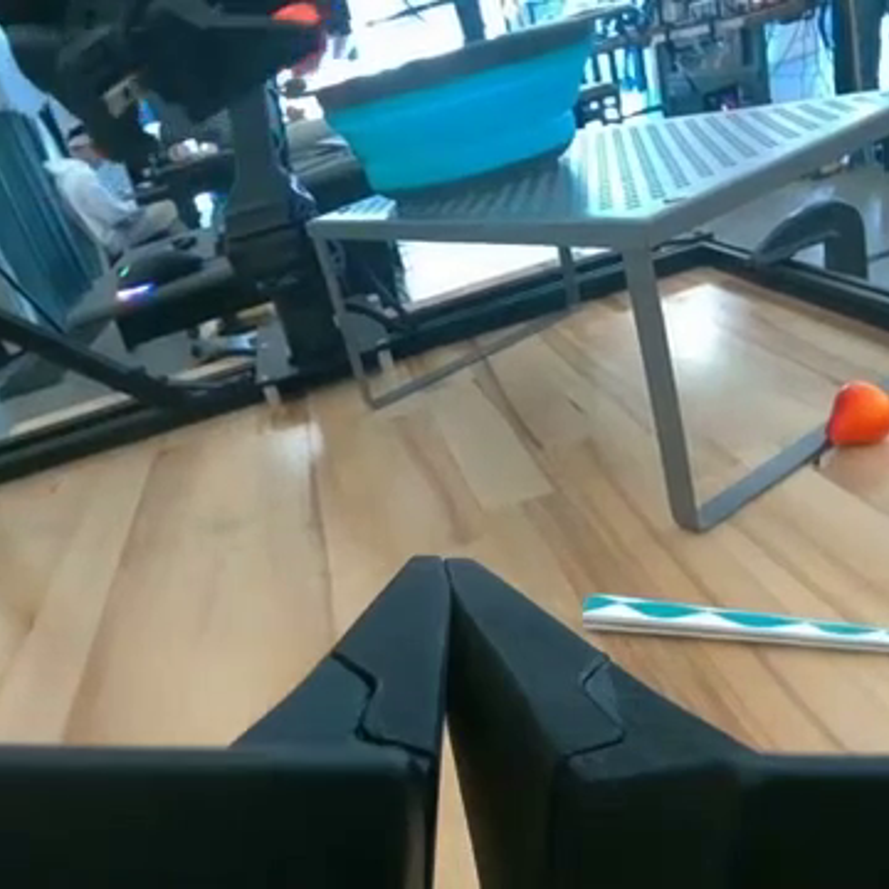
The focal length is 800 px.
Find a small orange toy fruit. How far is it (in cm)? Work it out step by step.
Location: (865, 406)
Endpoints: (861, 381), (861, 445)
Size in pixels = 445 - 381 = 64 px
Real size: about 3.3 cm
Depth = focal length * real size / size in pixels = 800 * 3.3 / 64 = 41.2 cm
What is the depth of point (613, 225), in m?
0.336
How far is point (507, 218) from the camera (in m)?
0.404
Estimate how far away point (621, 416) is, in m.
0.517
